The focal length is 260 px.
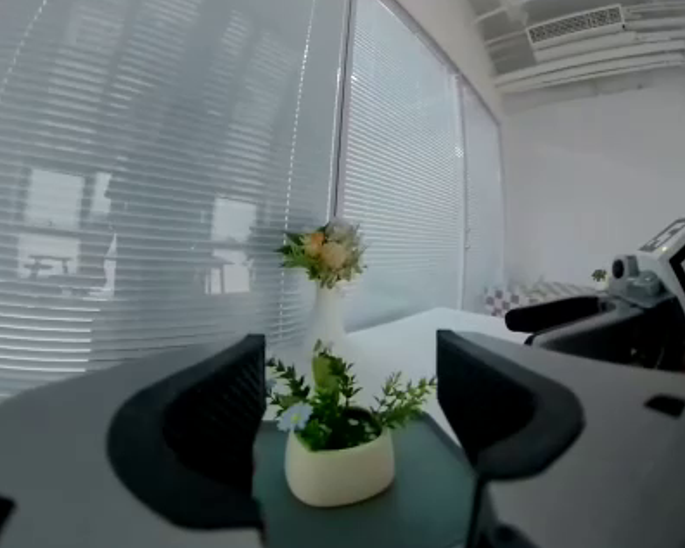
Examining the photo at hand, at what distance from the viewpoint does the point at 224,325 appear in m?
0.653

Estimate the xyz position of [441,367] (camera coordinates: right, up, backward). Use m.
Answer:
(0.037, -0.037, -0.096)

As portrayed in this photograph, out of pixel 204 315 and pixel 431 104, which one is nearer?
pixel 204 315

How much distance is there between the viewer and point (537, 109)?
194.1cm

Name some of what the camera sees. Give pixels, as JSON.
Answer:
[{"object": "tray", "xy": [421, 509]}]

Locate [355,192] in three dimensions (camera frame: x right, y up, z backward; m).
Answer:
(0.045, 0.282, -0.870)

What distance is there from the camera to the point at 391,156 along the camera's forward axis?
3.218 feet

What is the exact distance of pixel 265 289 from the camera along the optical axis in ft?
2.358

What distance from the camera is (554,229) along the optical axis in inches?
79.46

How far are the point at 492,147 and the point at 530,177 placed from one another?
61.1 centimetres

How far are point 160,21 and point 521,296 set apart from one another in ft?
7.019

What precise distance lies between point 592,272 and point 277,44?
9.428ft

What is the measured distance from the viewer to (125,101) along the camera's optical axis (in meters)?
0.387

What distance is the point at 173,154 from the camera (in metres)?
0.491

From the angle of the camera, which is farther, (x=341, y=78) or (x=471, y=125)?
(x=471, y=125)

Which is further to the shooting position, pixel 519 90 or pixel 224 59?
pixel 519 90

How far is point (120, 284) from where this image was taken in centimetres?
47.4

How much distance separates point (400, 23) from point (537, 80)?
6.101ft
